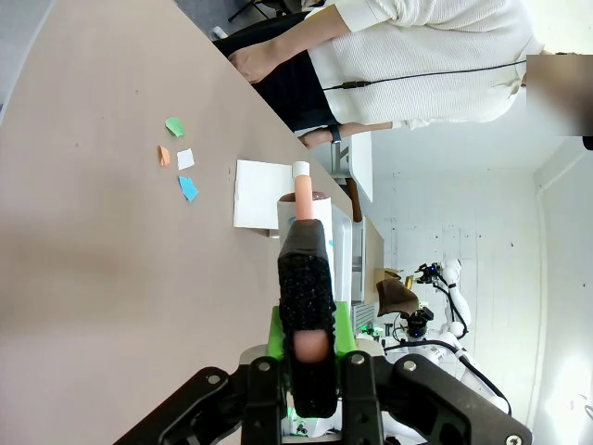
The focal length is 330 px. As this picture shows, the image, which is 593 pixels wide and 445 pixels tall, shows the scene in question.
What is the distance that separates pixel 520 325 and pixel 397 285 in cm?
334.8

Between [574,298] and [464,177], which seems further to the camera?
[464,177]

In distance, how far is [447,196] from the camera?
4.13m

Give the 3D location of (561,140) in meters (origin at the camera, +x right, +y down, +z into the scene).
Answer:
(2.907, -1.116, 2.854)

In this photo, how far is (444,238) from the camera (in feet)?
13.35

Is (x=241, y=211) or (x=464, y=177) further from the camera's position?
(x=464, y=177)

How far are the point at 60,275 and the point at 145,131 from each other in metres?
0.17

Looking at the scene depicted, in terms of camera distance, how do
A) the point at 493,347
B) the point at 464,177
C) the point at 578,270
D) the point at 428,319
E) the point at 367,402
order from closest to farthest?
the point at 367,402 < the point at 428,319 < the point at 578,270 < the point at 493,347 < the point at 464,177

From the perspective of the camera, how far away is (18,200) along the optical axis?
0.589 ft

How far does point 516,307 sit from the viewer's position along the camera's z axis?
3.48 metres

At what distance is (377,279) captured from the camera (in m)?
2.74

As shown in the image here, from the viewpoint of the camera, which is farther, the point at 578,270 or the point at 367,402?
the point at 578,270

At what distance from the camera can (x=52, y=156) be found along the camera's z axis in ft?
0.68

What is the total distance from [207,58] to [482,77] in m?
0.61

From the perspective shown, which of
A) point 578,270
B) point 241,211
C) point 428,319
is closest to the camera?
point 241,211

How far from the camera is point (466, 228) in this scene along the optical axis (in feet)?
12.99

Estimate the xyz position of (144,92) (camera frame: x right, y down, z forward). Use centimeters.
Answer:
(-16.5, -15.3, 29.8)

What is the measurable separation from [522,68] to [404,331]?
102.0 centimetres

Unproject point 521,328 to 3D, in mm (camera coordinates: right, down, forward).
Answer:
(2664, 1085, 3399)

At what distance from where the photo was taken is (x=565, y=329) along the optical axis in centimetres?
272.2

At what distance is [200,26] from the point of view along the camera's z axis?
5.630 feet

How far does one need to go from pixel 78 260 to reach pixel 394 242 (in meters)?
4.36

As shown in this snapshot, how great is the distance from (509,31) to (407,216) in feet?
12.86
